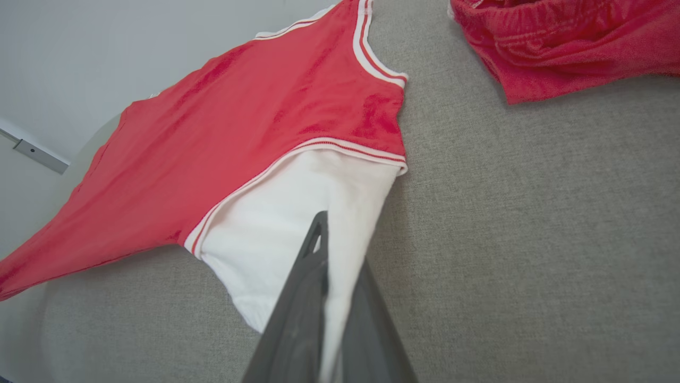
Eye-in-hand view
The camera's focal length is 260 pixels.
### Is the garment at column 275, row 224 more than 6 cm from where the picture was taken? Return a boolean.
True

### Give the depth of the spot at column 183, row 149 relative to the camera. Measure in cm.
Close to 25.8 cm.

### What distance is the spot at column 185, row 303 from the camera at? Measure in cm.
About 18.2 cm from the camera.

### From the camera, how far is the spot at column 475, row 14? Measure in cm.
It's 15.3 cm away.

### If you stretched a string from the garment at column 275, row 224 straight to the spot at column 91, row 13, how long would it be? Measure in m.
It's about 0.741 m.

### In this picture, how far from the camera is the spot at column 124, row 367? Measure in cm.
The camera is 18.5 cm from the spot at column 124, row 367.

